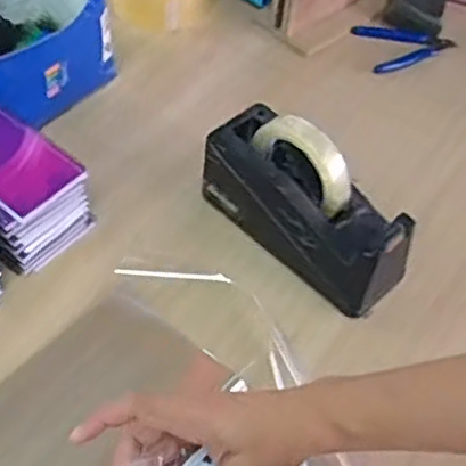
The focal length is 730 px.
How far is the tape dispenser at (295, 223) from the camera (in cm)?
69.1
